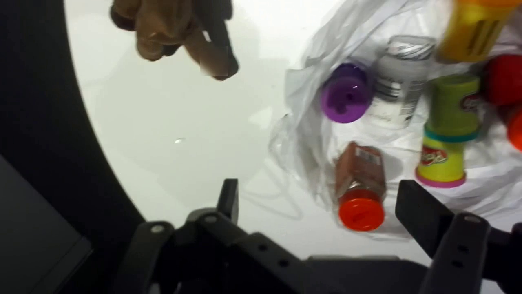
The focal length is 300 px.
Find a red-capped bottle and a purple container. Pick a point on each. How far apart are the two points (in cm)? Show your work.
Red-capped bottle: at (362, 185), depth ≈ 30.3 cm
Purple container: at (345, 100), depth ≈ 28.7 cm
Gap in the image plane ≈ 8.6 cm
Depth gap = 30.3 - 28.7 = 1.6 cm
Total distance = √(gap in the image plane² + depth gap²) = √(8.6² + 1.6²) = 8.7 cm
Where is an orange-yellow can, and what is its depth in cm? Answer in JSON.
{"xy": [469, 34], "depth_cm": 25.1}
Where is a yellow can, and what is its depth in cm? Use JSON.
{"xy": [443, 161], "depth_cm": 31.4}
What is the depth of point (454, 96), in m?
0.28
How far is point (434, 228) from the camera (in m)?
0.13
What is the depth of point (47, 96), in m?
1.32
